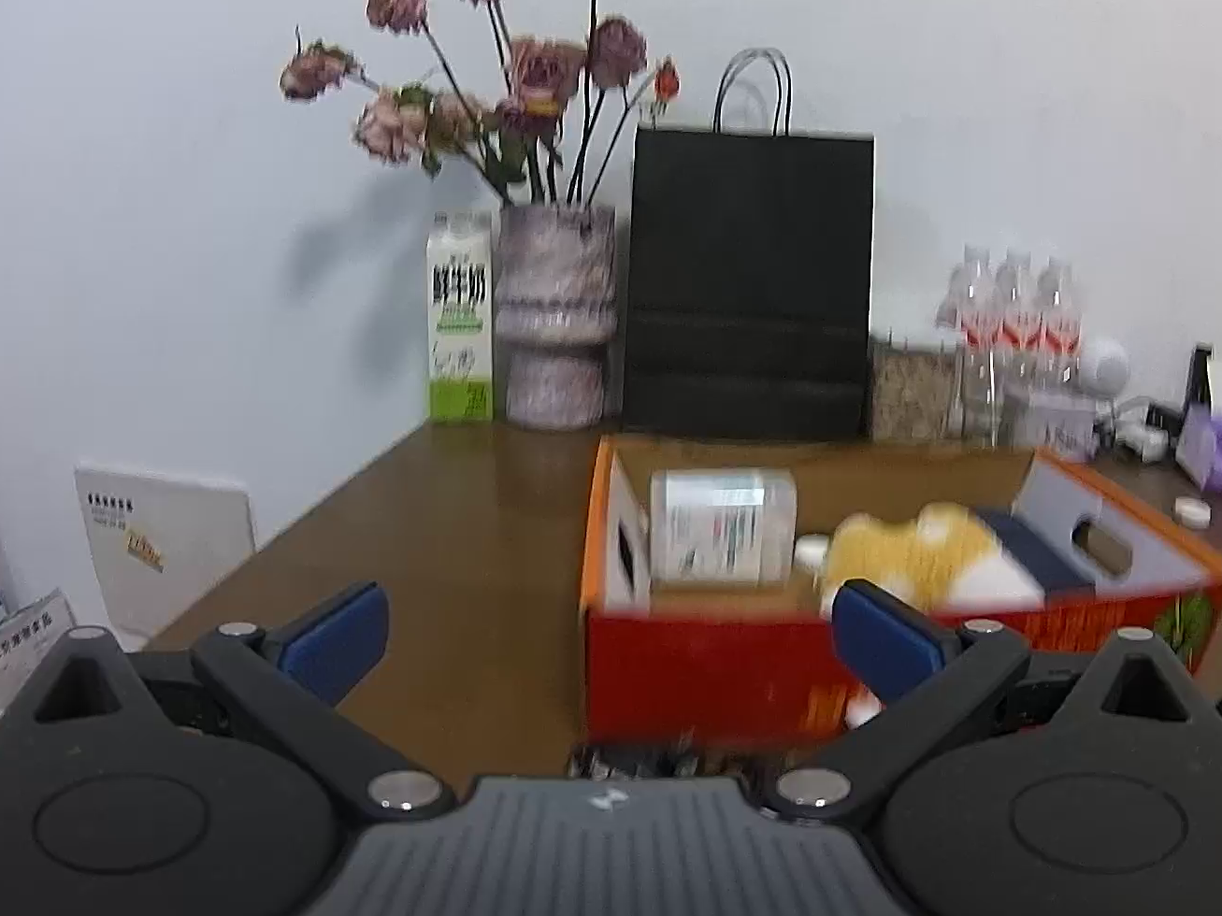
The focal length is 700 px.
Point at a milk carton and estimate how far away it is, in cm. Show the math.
Position in the image: (458, 250)
Edge pixels: (428, 317), (490, 316)
Size in the image = sqrt((490 - 428)**2 + (317 - 316)**2) = 62 px
Actual size ~ 7.0 cm
Distance = focal length * actual size / size in the image = 700 * 7.0 / 62 = 79.0 cm
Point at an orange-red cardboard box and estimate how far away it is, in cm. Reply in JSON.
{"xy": [718, 667], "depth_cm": 25.1}
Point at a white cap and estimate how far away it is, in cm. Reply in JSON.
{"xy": [1190, 511], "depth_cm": 47.9}
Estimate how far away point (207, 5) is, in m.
0.80
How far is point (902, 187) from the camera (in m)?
0.76
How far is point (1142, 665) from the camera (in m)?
0.07
